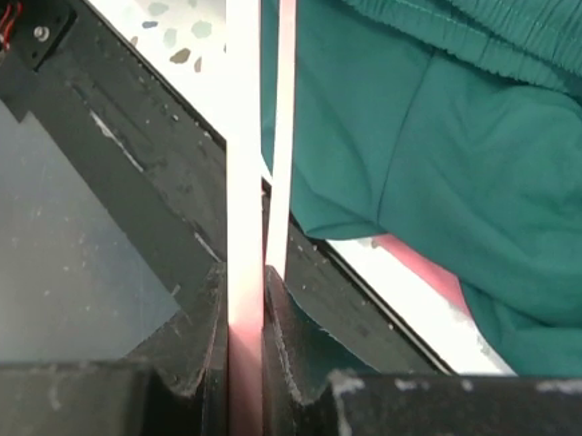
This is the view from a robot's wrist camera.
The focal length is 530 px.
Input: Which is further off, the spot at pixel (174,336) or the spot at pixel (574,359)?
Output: The spot at pixel (574,359)
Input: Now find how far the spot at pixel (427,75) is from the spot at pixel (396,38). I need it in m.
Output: 0.029 m
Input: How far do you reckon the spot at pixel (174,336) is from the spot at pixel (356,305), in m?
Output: 0.282 m
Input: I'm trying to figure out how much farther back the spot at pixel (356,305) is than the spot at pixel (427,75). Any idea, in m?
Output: 0.087 m
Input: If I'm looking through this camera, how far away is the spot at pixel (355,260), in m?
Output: 0.364 m
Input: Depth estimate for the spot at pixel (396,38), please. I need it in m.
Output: 0.285 m
